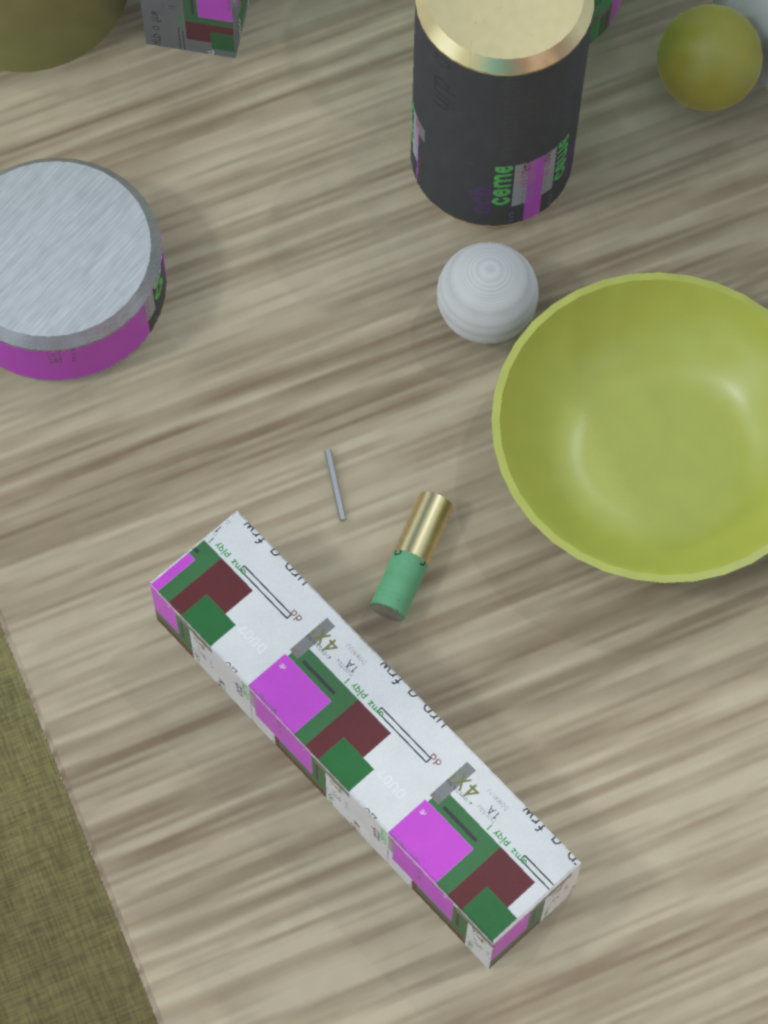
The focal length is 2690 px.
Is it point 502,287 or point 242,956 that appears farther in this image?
point 502,287

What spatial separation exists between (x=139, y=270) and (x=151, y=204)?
60 mm

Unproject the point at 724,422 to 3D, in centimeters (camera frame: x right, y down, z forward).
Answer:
(13.3, -3.5, 105.1)

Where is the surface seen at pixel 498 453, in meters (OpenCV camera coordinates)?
(0.043, -0.022, 1.014)

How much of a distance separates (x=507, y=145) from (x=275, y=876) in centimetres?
28.9

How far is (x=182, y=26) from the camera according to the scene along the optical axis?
1103mm

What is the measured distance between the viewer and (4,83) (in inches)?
43.83

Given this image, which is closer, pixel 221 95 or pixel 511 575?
pixel 511 575

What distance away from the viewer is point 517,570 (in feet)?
3.380

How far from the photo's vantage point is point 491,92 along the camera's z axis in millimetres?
991

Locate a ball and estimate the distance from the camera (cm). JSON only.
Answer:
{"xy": [487, 293], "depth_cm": 103.4}

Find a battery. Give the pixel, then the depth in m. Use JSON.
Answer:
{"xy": [411, 556], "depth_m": 1.017}

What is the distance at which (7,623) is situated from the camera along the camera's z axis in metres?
1.021

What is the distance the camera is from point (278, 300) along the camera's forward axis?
1.075 m

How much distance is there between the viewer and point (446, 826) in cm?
95.0

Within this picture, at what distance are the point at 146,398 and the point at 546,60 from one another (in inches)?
8.23

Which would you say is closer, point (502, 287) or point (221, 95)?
point (502, 287)

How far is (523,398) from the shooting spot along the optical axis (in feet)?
3.402

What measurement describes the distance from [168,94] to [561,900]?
37.5 centimetres
